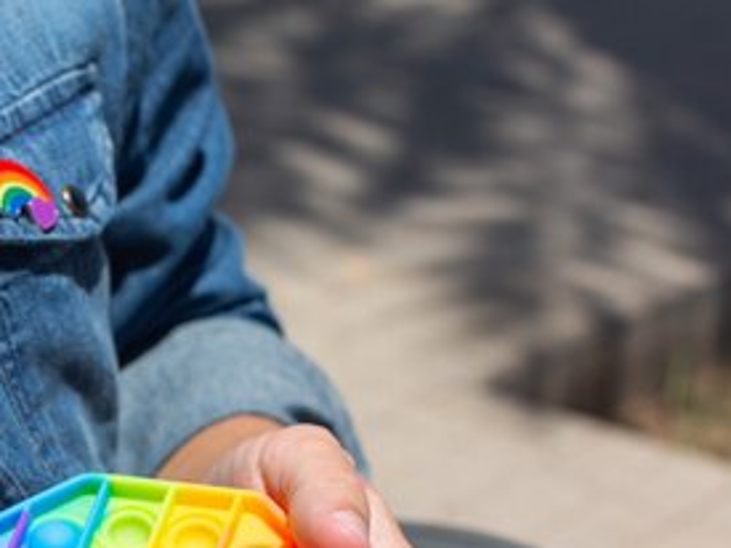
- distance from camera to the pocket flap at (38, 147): 120 cm
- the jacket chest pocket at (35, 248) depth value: 118 cm
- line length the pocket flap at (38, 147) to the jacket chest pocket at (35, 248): 4 cm
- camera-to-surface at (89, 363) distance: 121 cm
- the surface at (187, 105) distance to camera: 130 cm
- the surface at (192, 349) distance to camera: 128 cm
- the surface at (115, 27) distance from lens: 122 cm
